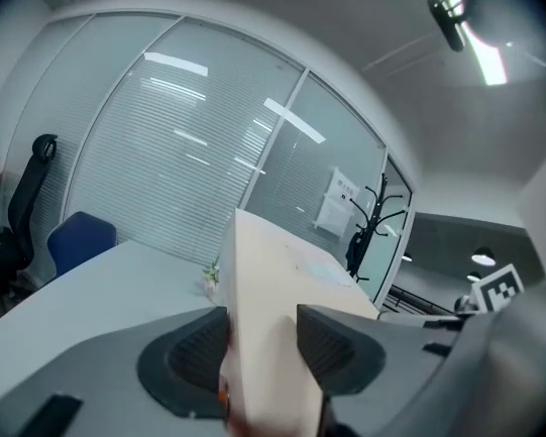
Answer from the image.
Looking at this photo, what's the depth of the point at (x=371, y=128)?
Roughly 1.226 metres from the viewpoint.

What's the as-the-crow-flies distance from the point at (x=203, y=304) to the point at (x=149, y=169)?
That's roughly 0.742 metres.

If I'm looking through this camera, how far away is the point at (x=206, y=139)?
Roughly 0.759 metres.

